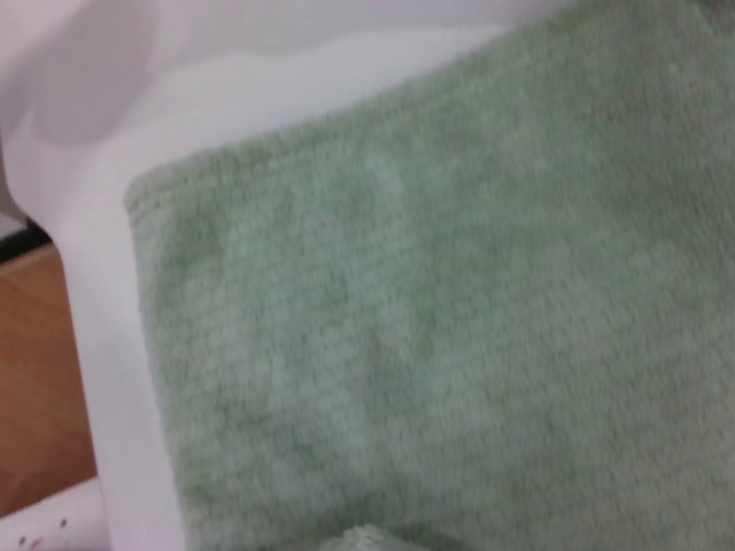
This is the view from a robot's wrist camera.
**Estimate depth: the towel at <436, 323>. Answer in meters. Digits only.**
0.273

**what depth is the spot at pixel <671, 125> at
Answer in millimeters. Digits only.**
277

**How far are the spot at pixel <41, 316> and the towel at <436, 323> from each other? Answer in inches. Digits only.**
43.1

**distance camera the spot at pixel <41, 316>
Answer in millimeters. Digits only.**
1193

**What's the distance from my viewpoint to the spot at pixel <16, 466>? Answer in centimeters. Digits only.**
113.3

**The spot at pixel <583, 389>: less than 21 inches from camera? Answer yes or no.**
Yes

